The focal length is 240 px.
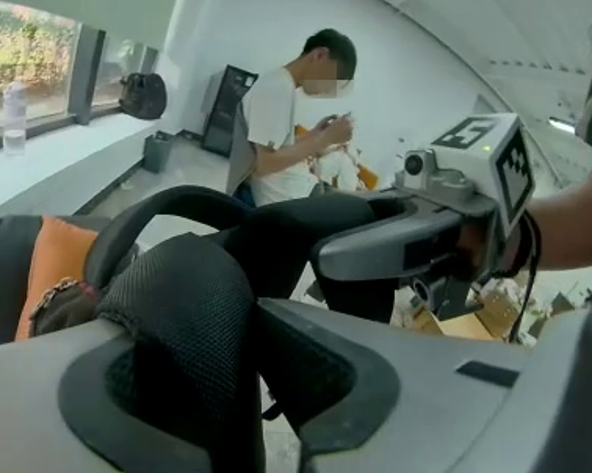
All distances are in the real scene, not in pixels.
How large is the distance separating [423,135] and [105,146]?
457.4 cm

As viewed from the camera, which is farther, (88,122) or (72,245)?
(88,122)

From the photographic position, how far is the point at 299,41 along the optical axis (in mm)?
2639

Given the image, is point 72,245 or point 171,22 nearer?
point 72,245

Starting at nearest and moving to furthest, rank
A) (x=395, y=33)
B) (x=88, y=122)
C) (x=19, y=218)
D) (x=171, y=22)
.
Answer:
(x=19, y=218) < (x=88, y=122) < (x=171, y=22) < (x=395, y=33)

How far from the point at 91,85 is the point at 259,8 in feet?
8.937

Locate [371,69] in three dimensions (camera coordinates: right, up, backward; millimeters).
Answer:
(1288, 2396, -3080)

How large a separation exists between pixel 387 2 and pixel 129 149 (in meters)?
4.030

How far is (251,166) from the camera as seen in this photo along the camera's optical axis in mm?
811

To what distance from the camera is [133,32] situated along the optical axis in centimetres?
91.3

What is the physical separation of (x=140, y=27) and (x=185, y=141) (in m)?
1.939

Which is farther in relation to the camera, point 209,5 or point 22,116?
point 209,5

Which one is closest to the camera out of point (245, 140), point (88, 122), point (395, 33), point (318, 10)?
point (245, 140)

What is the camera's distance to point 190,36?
4.928 ft

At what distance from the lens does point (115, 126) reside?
114.0cm

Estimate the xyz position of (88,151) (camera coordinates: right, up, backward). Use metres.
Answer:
(-0.971, 0.376, -0.786)

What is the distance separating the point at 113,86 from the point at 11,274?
6.364 ft

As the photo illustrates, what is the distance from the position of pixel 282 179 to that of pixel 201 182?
58.78 inches

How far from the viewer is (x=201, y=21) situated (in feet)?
5.044

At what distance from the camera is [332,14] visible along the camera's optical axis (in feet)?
8.257

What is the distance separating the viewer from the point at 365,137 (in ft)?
11.961

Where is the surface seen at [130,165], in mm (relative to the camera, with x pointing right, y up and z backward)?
(-1221, 504, -1420)

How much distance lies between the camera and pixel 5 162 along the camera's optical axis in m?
0.422
